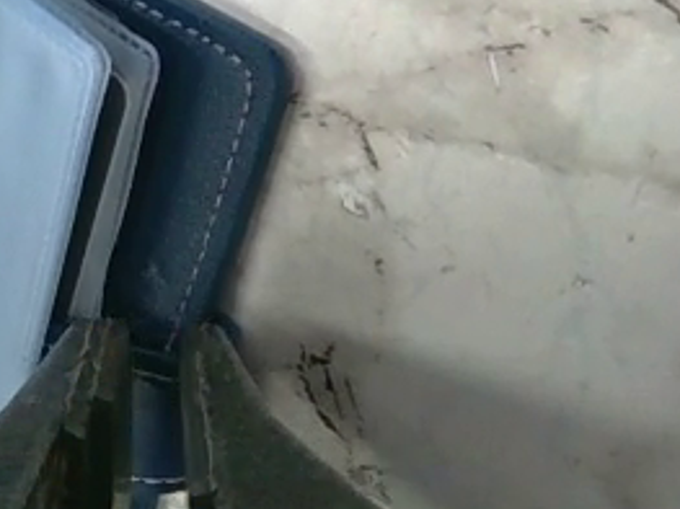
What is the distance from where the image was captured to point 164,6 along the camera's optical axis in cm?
14.5

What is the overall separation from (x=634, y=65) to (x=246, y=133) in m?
0.048

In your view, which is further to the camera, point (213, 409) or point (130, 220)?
point (130, 220)

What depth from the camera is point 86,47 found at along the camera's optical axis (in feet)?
0.465

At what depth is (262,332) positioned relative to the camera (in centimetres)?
15.9

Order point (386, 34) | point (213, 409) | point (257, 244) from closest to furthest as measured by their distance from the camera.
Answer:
point (213, 409) < point (386, 34) < point (257, 244)

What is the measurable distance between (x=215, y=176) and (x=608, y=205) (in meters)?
0.049

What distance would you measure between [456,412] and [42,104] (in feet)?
0.224

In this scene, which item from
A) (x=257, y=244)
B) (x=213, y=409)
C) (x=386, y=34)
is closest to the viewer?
(x=213, y=409)

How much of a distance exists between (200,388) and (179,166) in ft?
0.139

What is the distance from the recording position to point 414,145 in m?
0.137

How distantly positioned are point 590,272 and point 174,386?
59 mm

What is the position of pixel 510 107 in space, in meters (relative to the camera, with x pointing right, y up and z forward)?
(0.019, 0.017, 0.129)

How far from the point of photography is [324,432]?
0.159 metres

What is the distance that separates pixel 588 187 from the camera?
12.7 centimetres

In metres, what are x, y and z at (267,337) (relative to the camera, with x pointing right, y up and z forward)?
(-0.011, -0.012, 0.159)

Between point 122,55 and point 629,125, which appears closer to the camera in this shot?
point 629,125

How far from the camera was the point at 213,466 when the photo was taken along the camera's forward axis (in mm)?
93

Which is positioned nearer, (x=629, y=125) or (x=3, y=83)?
(x=629, y=125)

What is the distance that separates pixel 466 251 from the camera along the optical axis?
0.453ft

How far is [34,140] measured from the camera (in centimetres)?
15.2

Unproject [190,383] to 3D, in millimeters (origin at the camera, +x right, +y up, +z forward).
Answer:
(-17, -14, 124)
